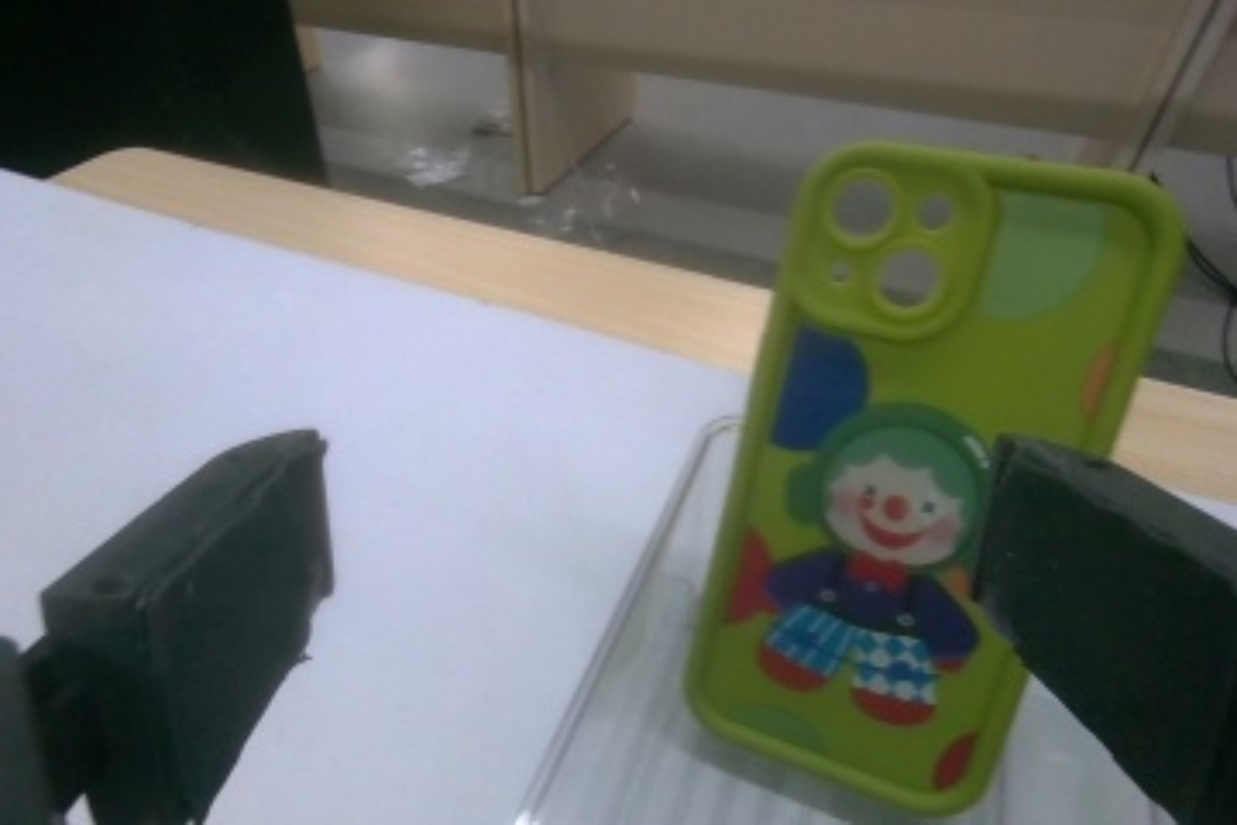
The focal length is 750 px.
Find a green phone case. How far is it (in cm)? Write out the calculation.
Pixel: (929, 462)
Edges: (839, 781), (1008, 160)
Size in the image = √((1008 - 839)² + (781 - 160)²) = 644 px
True size ≈ 15.2 cm
Distance from the camera = focal length × true size / size in the image = 750 × 15.2 / 644 = 17.7 cm
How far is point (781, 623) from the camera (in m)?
0.190
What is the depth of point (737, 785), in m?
0.198
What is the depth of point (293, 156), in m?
1.396
